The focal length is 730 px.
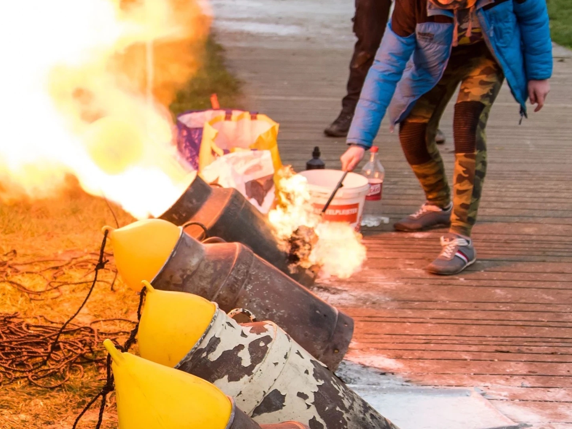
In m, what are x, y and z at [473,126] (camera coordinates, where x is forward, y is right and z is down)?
(4.05, 1.04, -0.49)

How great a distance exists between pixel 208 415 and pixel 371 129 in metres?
2.34

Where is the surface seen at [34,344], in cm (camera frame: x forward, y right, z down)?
(325, -110, 57)

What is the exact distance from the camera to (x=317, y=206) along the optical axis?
4410 millimetres

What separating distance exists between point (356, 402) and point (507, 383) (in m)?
1.03

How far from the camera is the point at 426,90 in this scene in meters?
4.18

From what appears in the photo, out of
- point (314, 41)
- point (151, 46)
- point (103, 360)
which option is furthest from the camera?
point (314, 41)

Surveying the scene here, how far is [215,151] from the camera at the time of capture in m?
4.50

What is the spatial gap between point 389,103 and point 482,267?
44.8 inches

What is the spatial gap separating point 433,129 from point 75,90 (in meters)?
3.10

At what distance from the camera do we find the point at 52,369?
9.97ft

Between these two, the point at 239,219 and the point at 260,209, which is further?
the point at 260,209

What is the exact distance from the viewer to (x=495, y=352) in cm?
335

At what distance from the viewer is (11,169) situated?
4841 mm

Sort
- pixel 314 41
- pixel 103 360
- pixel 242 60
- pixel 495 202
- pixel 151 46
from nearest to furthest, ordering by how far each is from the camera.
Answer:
1. pixel 103 360
2. pixel 495 202
3. pixel 151 46
4. pixel 242 60
5. pixel 314 41

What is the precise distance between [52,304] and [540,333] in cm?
242

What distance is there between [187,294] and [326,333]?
779mm

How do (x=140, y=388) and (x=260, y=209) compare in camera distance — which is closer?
(x=140, y=388)

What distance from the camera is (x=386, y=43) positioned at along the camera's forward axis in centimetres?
398

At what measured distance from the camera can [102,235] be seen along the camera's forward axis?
4523mm

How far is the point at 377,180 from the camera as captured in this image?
489cm

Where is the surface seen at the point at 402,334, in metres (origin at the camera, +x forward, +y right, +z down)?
(3.52, 0.56, 0.58)

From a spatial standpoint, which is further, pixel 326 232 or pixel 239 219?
pixel 326 232
